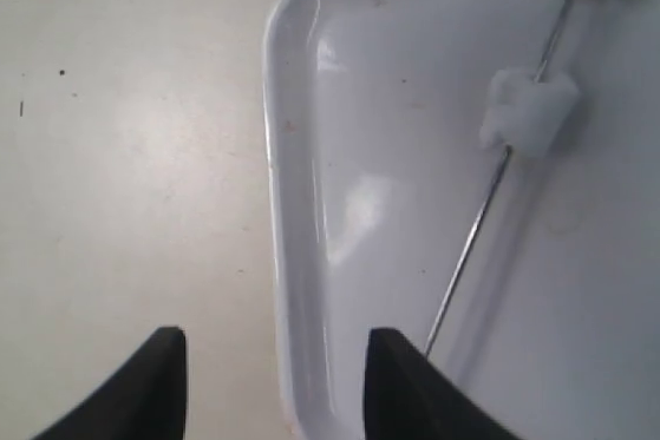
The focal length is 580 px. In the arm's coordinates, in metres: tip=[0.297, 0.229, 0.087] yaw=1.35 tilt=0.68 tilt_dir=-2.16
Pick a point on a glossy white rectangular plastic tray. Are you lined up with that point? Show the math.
Glossy white rectangular plastic tray: pixel (385, 47)
Where the gripper would land if lowered vertically: (444, 285)
Error right in the image ≈ -0.028 m
Error up in the image ≈ 0.081 m
Image right, in the arm's axes = (cos(yaw), sin(yaw)) = (cos(1.35), sin(1.35)) = (0.219, 0.976)
Image up, in the arm's axes = (-sin(yaw), cos(yaw)) = (-0.976, 0.219)
Move = error right × image right + error up × image up = -0.028 × (0.219, 0.976) + 0.081 × (-0.976, 0.219) = (-0.085, -0.010) m
Goal = tip + move = (0.297, 0.229) + (-0.085, -0.010) = (0.212, 0.219) m
Distance to move = √((-0.085)² + (-0.010)²) = 0.086 m
Lined up (within 0.02 m)? 0.086 ≥ 0.02, so no
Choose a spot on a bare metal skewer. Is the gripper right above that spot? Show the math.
Bare metal skewer: pixel (561, 21)
Where the gripper would land if lowered vertically: (444, 285)
Error right in the image ≈ 0.028 m
Error up in the image ≈ 0.083 m
Image right, in the arm's axes = (cos(yaw), sin(yaw)) = (cos(1.35), sin(1.35)) = (0.219, 0.976)
Image up, in the arm's axes = (-sin(yaw), cos(yaw)) = (-0.976, 0.219)
Move = error right × image right + error up × image up = 0.028 × (0.219, 0.976) + 0.083 × (-0.976, 0.219) = (-0.075, 0.046) m
Goal = tip + move = (0.297, 0.229) + (-0.075, 0.046) = (0.222, 0.275) m
Distance to move = √((-0.075)² + 0.046²) = 0.088 m
Lined up (within 0.02 m)? 0.088 ≥ 0.02, so no
